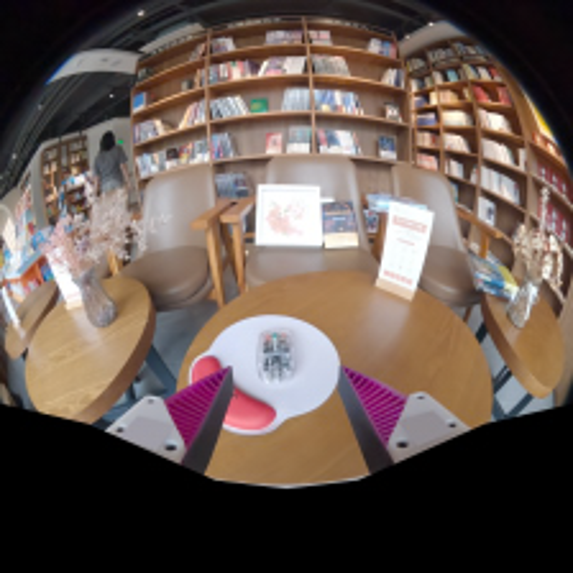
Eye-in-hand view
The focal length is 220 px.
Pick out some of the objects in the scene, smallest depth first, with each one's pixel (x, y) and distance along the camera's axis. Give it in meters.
- white sign: [408, 228], 0.438 m
- brown leather chair: [446, 277], 0.754 m
- brown leather chair: [180, 264], 0.901 m
- book: [338, 218], 0.973 m
- white framed picture: [285, 216], 0.996 m
- brown leather chair: [336, 177], 0.997 m
- book: [390, 111], 1.376 m
- book: [259, 103], 1.518 m
- book: [387, 144], 1.617 m
- book: [272, 139], 1.777 m

